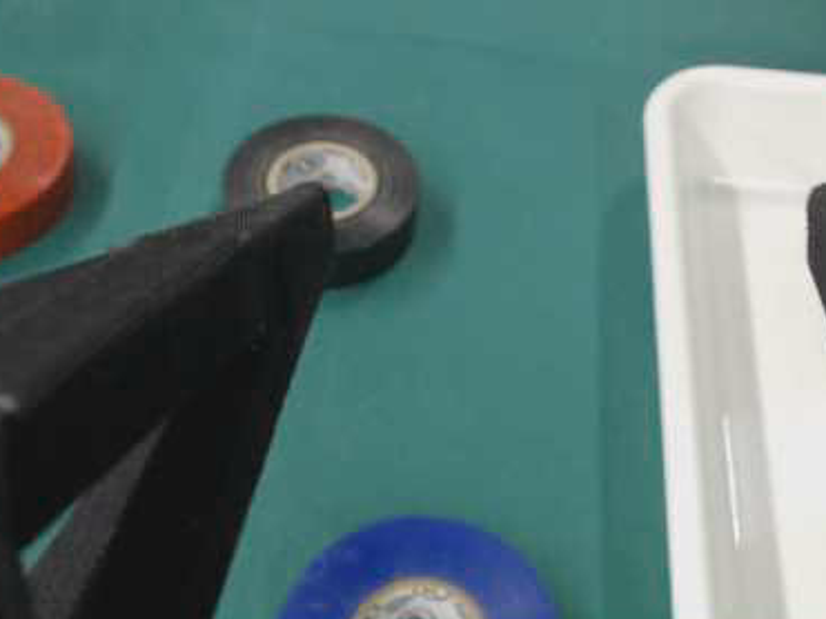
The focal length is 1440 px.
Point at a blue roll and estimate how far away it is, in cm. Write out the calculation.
Location: (408, 575)
Endpoints: (301, 576), (537, 576)
Size in pixels = 537 - 301 = 236 px
Actual size: about 6.2 cm
Distance from the camera = focal length * actual size / size in pixels = 1440 * 6.2 / 236 = 37.8 cm
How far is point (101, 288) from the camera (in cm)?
11.1
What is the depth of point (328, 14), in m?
0.574
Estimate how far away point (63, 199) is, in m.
0.478
